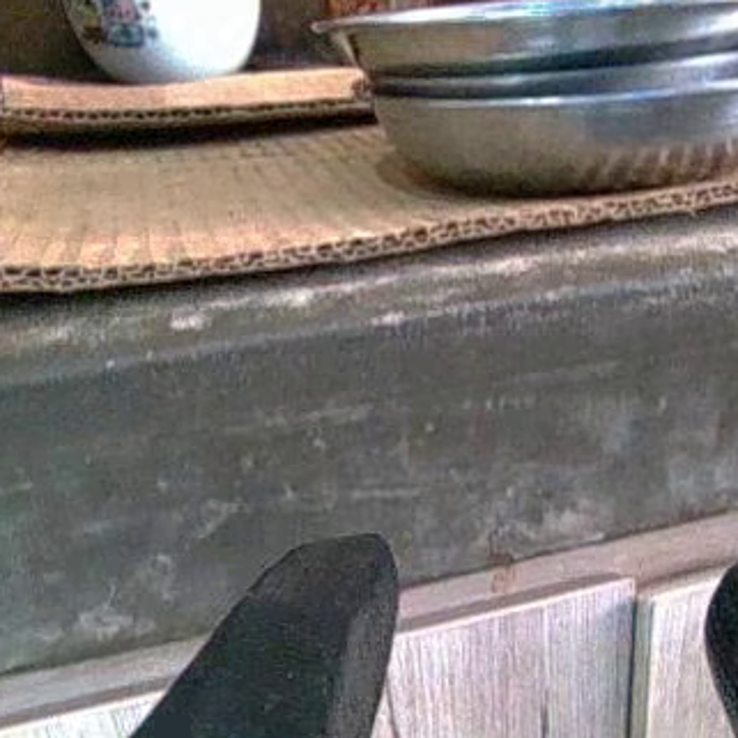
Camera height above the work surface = 8 cm
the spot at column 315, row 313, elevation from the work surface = 0 cm
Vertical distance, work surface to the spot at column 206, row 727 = 3 cm
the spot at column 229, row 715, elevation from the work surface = 3 cm
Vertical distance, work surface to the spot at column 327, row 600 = 3 cm
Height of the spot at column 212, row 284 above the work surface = 0 cm
